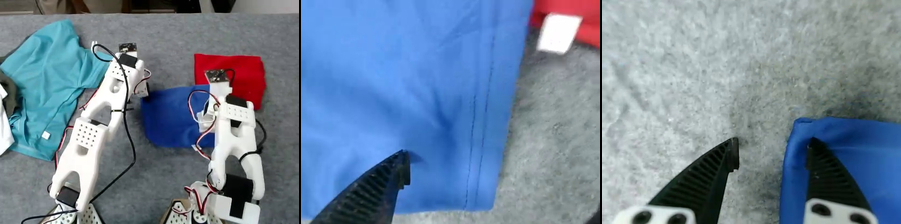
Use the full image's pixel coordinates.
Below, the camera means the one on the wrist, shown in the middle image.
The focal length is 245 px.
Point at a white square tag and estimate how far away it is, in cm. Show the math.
Position in the image: (560, 32)
Opposite edges: (540, 30), (574, 36)
Size in the image = √((574 − 540)² + (36 − 30)²) = 35 px
Actual size ≈ 1.6 cm
Depth = focal length × actual size ÷ size in the image = 245 × 1.6 ÷ 35 = 11.2 cm
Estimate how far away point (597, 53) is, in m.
0.131
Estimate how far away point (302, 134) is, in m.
0.144
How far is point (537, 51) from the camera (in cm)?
13.1
